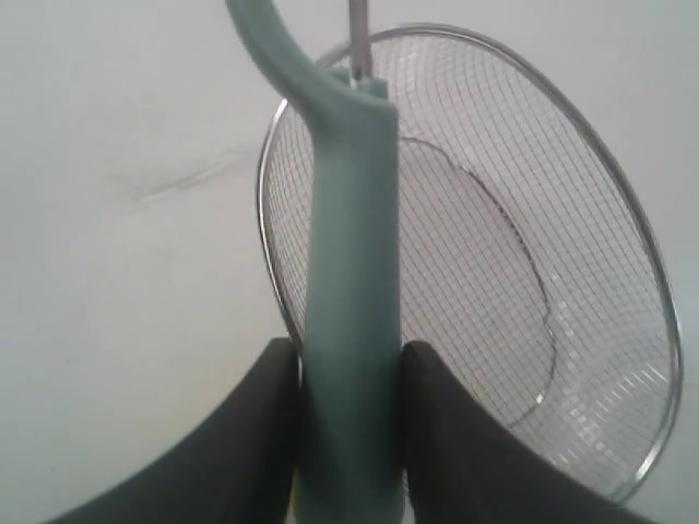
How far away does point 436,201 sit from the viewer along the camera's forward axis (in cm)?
35.6

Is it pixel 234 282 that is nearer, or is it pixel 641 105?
pixel 234 282

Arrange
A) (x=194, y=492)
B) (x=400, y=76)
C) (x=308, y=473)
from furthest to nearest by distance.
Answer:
(x=400, y=76) → (x=308, y=473) → (x=194, y=492)

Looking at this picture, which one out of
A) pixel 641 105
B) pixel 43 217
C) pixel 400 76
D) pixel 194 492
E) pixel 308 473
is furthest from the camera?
pixel 641 105

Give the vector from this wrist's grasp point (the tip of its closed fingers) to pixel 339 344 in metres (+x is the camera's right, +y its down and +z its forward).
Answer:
(-0.001, -0.011, -0.015)

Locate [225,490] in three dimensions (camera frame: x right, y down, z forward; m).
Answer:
(-0.015, 0.030, 0.065)

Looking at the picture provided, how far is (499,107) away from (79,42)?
25.7cm

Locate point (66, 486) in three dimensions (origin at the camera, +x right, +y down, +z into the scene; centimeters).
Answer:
(-15.2, 13.3, 29.2)

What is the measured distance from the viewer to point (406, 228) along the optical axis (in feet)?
1.146

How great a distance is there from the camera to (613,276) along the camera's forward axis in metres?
0.365

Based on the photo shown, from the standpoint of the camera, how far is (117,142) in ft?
1.006

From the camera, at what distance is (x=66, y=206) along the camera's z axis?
0.298 meters

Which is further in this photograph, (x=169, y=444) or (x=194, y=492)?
(x=169, y=444)

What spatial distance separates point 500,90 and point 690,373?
25.5cm

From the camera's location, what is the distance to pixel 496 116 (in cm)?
36.0

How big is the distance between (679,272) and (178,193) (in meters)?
0.360

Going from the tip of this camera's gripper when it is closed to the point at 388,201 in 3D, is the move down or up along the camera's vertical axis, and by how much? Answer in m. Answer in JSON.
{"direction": "up", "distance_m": 0.040}

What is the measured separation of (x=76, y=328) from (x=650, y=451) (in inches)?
13.24

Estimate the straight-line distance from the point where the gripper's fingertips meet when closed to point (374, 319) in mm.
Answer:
22

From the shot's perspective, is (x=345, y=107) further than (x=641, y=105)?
No

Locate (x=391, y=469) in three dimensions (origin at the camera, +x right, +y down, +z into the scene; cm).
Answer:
(0.8, 4.4, 10.3)

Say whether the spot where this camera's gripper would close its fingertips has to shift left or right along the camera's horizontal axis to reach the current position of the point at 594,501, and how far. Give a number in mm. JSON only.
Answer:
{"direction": "right", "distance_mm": 29}

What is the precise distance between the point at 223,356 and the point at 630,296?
0.862 feet

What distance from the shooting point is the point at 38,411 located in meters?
0.290

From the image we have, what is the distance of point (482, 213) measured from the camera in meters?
0.364

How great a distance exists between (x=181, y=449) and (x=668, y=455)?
0.428 m

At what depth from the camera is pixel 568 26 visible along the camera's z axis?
38.8 cm
